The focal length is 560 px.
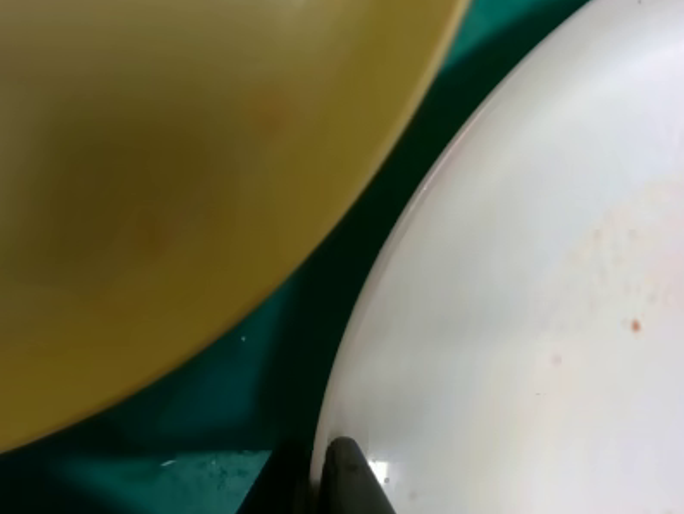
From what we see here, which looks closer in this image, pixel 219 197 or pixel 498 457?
pixel 219 197

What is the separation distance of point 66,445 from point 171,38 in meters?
0.071

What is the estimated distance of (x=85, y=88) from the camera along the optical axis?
0.269ft

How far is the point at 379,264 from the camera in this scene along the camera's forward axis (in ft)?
0.327

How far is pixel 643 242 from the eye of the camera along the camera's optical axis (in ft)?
0.366

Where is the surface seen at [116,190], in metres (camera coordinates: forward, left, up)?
(0.086, 0.035, 0.010)

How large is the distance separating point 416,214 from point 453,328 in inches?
0.90

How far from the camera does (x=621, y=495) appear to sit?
123mm

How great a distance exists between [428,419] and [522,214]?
4.2 cm

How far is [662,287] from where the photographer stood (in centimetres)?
11.5

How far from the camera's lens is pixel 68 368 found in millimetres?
80

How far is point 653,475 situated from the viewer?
124 mm

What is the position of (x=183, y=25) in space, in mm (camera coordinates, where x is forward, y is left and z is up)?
(82, 23, 34)

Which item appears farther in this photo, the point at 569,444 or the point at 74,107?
the point at 569,444

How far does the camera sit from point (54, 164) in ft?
0.275

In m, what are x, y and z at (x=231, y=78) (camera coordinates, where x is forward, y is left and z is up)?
(0.085, 0.017, 0.027)

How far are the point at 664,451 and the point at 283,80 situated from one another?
0.111 metres

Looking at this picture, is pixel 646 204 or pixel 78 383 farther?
pixel 646 204

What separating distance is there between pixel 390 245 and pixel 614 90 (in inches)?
1.95

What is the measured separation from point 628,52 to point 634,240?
35 mm

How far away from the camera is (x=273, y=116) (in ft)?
0.283
